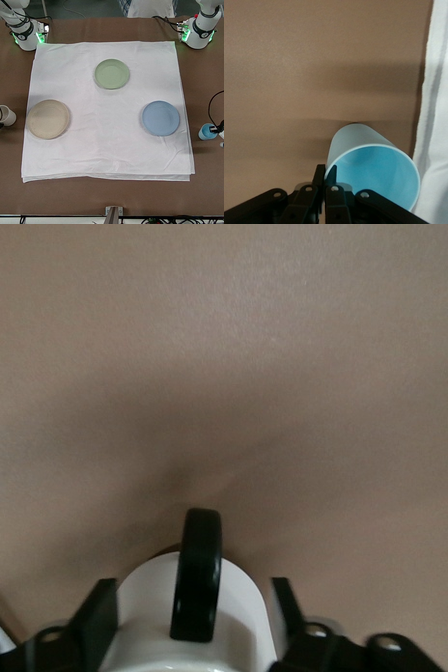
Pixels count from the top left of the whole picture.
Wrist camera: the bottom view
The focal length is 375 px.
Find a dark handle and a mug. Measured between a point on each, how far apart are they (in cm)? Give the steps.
Dark handle: at (199, 572), depth ≈ 12.6 cm
Mug: at (150, 611), depth ≈ 14.1 cm
Gap across the image ≈ 2.7 cm
Depth gap = 14.1 - 12.6 = 1.5 cm
Total distance = √(gap across the image² + depth gap²) = √(2.7² + 1.5²) = 3.1 cm
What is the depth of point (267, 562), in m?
0.21
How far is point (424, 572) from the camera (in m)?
0.21
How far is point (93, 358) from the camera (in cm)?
18.0
